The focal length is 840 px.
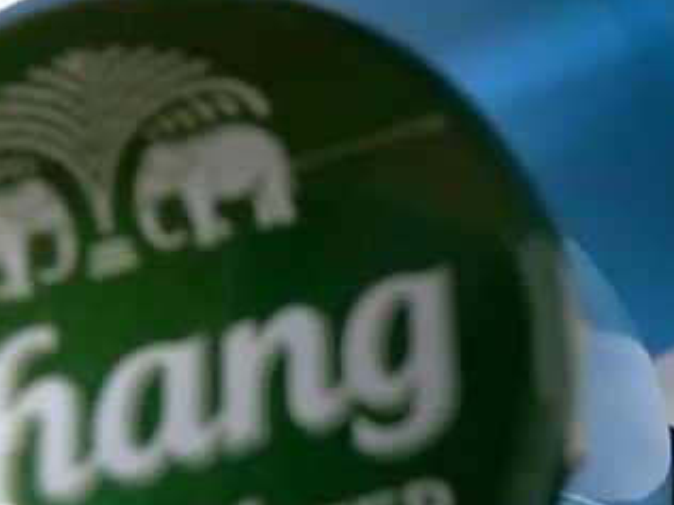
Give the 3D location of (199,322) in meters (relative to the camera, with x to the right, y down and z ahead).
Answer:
(-0.009, 0.005, 0.058)

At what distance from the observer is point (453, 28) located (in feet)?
0.807

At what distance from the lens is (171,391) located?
58mm

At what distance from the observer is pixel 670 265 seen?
0.215 meters

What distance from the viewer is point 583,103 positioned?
0.229m

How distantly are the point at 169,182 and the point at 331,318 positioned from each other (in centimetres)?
1.5

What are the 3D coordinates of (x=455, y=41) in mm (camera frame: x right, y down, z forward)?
(35, -62, 245)

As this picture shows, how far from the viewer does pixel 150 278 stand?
5.8 cm

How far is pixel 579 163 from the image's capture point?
0.225 meters

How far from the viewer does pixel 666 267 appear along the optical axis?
21.6 cm

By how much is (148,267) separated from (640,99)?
195mm

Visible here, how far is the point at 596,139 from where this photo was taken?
0.739ft

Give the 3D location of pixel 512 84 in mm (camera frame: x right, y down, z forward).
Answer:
(51, -48, 238)

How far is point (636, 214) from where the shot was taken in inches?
8.63
